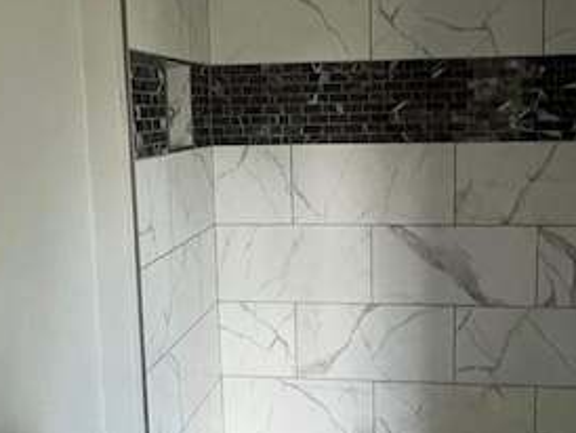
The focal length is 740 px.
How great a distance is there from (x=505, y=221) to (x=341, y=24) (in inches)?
34.3

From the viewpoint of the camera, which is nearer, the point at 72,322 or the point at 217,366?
the point at 72,322

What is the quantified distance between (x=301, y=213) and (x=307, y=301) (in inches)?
12.6

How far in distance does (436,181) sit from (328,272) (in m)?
0.49

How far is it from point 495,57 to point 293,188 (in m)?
0.81

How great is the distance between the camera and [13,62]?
1515 millimetres

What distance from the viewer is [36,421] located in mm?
1592

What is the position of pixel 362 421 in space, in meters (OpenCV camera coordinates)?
(0.27, 0.74, 2.69)

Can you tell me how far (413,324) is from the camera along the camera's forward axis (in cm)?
261

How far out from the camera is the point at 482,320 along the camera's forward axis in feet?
8.42

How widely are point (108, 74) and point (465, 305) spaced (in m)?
1.45

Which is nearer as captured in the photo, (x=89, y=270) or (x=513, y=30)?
(x=89, y=270)

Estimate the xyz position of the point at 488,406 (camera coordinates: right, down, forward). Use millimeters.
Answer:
(710, 671, 2605)

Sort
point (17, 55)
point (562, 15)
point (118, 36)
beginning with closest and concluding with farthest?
point (17, 55), point (118, 36), point (562, 15)

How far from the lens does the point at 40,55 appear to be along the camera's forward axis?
64.0 inches

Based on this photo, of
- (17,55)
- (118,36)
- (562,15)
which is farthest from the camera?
(562,15)

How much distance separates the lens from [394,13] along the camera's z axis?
2472 mm

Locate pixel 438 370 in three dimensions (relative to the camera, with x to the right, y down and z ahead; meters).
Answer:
(0.53, 0.55, 2.62)

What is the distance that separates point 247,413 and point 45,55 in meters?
1.60

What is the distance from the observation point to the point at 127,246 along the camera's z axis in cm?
190

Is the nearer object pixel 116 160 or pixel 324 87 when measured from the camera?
pixel 116 160

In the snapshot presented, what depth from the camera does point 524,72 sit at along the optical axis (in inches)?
95.9

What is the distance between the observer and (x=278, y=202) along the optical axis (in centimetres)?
263
